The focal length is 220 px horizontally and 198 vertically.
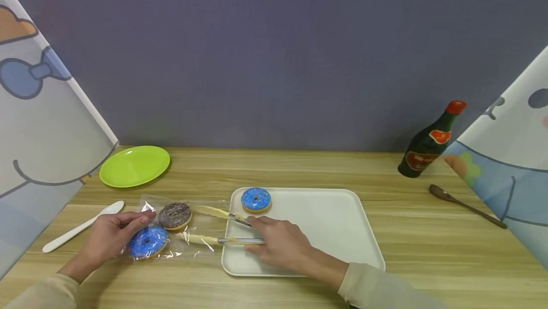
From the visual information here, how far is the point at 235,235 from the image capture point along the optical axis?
453 mm

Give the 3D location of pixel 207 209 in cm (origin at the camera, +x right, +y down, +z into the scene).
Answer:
(-14.4, 13.1, 46.4)

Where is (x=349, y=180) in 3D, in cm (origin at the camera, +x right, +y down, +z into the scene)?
(20.0, 7.7, 59.5)

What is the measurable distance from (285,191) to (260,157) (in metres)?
0.144

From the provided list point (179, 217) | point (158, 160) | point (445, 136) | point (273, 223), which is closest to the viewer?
point (273, 223)

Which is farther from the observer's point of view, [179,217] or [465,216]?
[465,216]

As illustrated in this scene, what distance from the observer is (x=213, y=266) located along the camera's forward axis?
400 mm

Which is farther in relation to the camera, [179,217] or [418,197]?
[418,197]

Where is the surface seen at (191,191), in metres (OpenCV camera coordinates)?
(-0.207, 0.102, 0.538)

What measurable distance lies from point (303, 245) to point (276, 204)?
0.542 ft

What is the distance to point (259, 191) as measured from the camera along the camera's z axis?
511 millimetres

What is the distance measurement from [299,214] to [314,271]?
168mm

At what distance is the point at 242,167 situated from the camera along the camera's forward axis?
614 millimetres

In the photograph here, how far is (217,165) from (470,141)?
687 mm

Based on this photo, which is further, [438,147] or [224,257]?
[438,147]

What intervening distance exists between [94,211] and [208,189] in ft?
0.835

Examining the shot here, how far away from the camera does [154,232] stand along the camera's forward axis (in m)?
0.421

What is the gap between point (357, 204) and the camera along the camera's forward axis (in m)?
0.524

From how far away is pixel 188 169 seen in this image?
596mm

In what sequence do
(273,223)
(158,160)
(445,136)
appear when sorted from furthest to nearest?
(158,160)
(445,136)
(273,223)

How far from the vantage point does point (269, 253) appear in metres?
0.362

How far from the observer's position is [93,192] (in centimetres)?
51.9

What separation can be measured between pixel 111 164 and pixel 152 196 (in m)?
0.180
